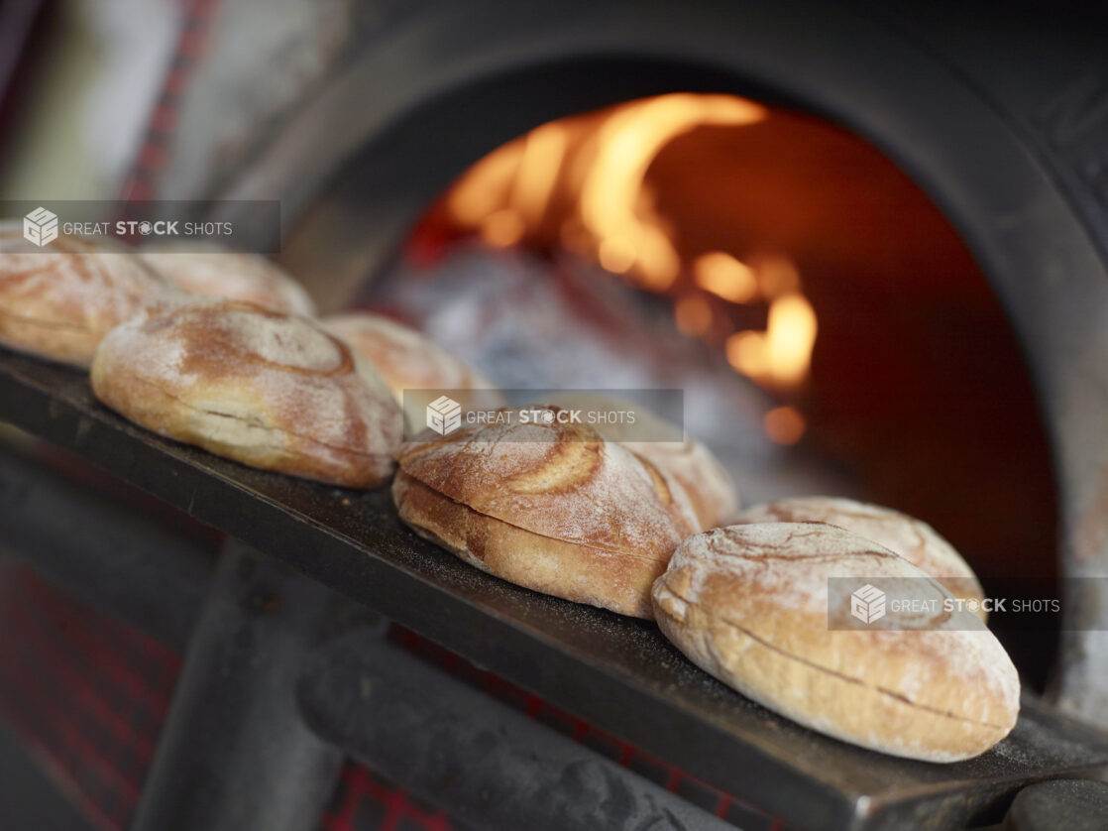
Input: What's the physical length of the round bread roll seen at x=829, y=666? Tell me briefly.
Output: About 11 cm, I think.
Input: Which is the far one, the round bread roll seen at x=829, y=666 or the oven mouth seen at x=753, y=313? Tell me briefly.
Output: The oven mouth, I'd say.
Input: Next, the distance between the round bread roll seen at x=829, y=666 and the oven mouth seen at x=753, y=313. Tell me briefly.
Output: They're about 41 cm apart.
